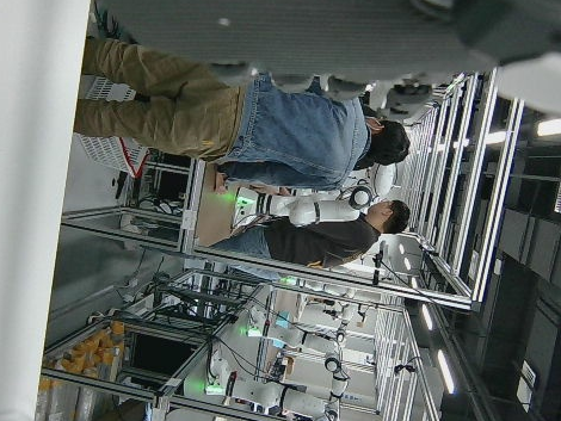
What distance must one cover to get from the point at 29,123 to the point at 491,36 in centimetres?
103.6

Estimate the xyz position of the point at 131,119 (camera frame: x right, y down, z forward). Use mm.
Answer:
(-480, -293, 1799)

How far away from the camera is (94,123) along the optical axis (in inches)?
73.30

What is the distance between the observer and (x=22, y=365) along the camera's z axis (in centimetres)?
107.6

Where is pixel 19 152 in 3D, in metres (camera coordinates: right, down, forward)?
(-0.460, -0.103, 0.989)

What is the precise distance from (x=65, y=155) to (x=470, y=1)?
1103 mm

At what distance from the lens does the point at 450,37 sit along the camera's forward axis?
0.099 m

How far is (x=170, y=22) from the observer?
0.105 metres

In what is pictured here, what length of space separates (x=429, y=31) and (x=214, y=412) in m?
2.020

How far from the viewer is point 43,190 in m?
1.051

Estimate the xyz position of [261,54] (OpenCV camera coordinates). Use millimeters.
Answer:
(-4, -31, 110)

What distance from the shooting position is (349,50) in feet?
0.341

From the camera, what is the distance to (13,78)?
0.951 meters

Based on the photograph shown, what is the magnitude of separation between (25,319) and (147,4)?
1.097 metres

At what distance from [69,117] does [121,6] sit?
3.472ft

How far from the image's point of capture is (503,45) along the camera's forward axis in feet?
0.291

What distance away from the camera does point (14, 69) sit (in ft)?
3.119
